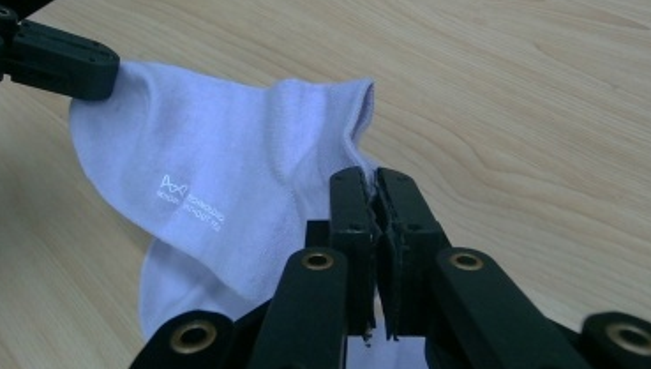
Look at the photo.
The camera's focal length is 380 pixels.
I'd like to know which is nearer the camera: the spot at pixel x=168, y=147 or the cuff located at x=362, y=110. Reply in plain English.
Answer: Pretty sure it's the cuff located at x=362, y=110.
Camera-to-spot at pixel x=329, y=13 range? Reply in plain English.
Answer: Estimated at 316 mm.
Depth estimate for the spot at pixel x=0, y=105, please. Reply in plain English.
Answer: The depth is 324 mm.
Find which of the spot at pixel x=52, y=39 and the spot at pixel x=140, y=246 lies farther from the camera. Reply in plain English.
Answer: Farther: the spot at pixel x=140, y=246
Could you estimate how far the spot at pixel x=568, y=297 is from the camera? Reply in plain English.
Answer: The depth is 179 mm.
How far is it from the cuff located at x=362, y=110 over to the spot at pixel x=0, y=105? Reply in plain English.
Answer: About 342 mm.
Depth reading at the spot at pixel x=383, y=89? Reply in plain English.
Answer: Somewhere near 264 mm.
